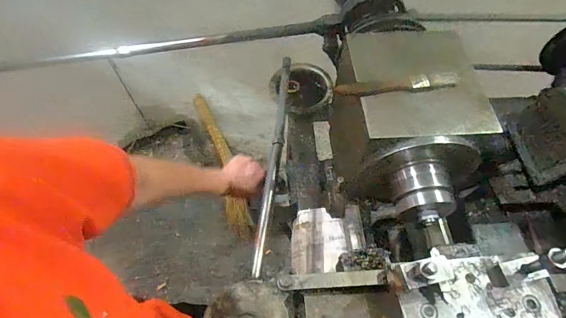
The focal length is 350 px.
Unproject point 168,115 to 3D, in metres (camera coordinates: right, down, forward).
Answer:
(-0.545, -0.207, 1.666)

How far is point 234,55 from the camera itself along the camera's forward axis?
1.732 meters

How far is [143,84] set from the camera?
1.897 m

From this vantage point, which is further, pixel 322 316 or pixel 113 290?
pixel 322 316

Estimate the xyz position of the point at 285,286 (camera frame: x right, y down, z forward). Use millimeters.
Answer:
(3, 154, 418)

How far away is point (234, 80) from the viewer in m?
1.823

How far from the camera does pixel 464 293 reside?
1.316ft

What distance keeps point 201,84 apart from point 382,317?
167.8 cm

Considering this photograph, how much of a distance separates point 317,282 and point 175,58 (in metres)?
1.644

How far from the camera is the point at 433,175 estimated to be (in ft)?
1.361

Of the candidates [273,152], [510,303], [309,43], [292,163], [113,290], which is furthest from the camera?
[309,43]

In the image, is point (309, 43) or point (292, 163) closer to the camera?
point (292, 163)

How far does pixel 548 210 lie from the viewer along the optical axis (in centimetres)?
58.3

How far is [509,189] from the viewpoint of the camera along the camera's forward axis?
24.07 inches

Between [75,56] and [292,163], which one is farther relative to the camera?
[292,163]

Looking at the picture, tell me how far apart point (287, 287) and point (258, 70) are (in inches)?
58.17

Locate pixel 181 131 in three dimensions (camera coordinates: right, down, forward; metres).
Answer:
(-0.461, -0.125, 1.586)

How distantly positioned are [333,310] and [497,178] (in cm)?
40.1

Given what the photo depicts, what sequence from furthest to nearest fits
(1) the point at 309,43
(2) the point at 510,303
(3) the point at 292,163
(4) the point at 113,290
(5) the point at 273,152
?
1. (1) the point at 309,43
2. (3) the point at 292,163
3. (5) the point at 273,152
4. (2) the point at 510,303
5. (4) the point at 113,290

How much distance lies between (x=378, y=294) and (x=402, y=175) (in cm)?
15.0

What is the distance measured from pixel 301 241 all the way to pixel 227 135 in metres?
1.088

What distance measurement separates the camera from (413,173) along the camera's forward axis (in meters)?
0.418

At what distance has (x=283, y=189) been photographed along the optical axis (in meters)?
0.741
